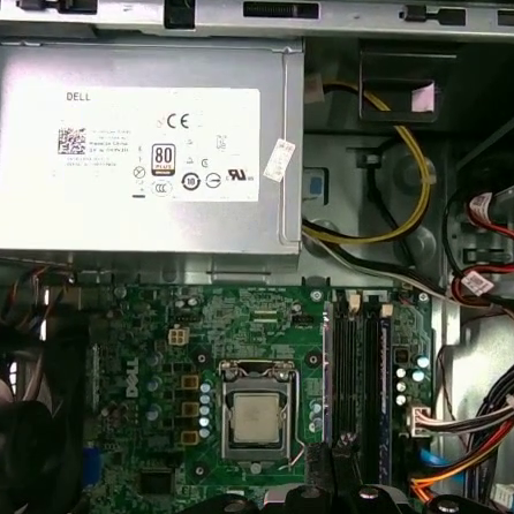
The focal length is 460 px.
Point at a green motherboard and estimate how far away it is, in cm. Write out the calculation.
Pixel: (213, 383)
Edge pixels: (258, 287), (258, 500)
Apparent span = 500 - 287 = 213 px
Real span ≈ 14.4 cm
Distance from the camera = focal length * real span / apparent span = 460 * 14.4 / 213 = 31.1 cm
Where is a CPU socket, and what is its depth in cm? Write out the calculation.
Pixel: (259, 406)
Edge pixels: (258, 362), (258, 461)
Apparent span = 461 - 362 = 99 px
Real span ≈ 6.5 cm
Distance from the camera = focal length * real span / apparent span = 460 * 6.5 / 99 = 30.2 cm
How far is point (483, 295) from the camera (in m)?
0.250
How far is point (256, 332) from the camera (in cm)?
31.0
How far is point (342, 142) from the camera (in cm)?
32.7
